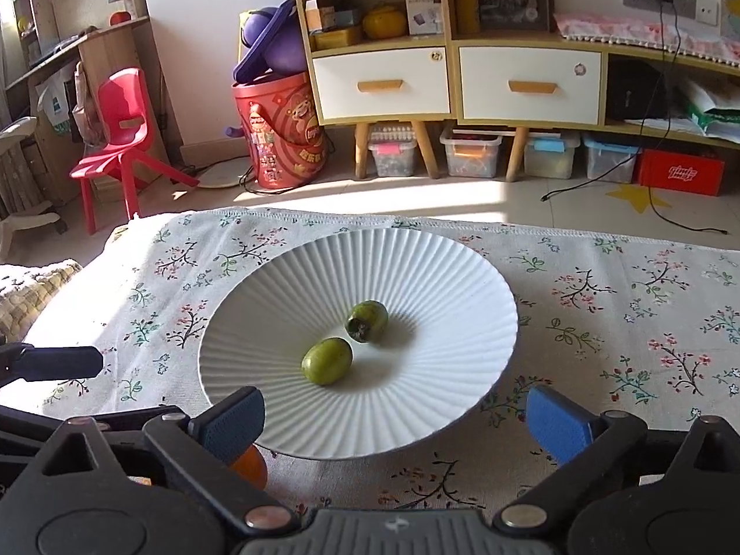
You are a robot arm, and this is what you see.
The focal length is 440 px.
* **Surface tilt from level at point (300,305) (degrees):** 25
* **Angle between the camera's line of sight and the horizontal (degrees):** 37
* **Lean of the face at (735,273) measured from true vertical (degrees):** 90
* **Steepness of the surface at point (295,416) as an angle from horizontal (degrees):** 27
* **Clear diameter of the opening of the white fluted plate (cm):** 18.7
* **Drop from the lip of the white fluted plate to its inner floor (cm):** 3.6
